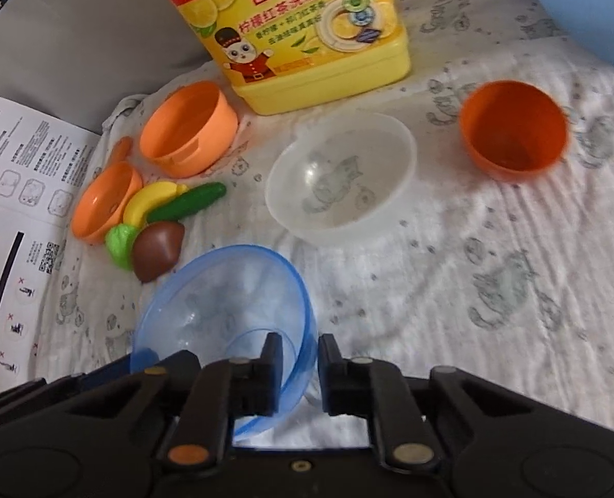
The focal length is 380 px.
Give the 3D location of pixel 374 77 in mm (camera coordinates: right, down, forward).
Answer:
(53, -132, 271)

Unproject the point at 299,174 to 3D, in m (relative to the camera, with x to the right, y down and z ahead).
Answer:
(-0.005, -0.049, 0.250)

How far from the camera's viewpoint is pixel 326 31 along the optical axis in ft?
0.77

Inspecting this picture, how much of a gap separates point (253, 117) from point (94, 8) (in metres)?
0.27

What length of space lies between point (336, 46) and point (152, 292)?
0.23 meters

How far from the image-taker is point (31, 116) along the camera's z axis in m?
0.47

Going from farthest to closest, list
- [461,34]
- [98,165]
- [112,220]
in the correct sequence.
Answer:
1. [98,165]
2. [112,220]
3. [461,34]

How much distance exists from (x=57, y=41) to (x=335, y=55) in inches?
15.85

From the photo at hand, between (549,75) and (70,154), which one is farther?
(70,154)

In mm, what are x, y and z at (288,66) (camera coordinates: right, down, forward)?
(-13, -136, 262)

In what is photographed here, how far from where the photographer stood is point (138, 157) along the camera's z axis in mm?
374

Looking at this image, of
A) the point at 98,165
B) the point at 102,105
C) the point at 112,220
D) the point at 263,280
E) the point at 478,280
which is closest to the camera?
the point at 263,280

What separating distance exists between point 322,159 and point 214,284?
0.423 feet

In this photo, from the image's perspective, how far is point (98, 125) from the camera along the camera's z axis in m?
0.52

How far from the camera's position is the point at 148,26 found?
0.37m

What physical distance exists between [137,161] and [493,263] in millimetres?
350

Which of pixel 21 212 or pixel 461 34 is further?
pixel 21 212

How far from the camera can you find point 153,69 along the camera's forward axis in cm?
43.0

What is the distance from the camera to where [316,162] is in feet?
0.86

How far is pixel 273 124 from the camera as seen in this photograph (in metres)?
0.31

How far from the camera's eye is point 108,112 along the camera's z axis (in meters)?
0.49

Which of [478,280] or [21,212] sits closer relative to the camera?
[478,280]

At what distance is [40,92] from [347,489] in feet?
2.12
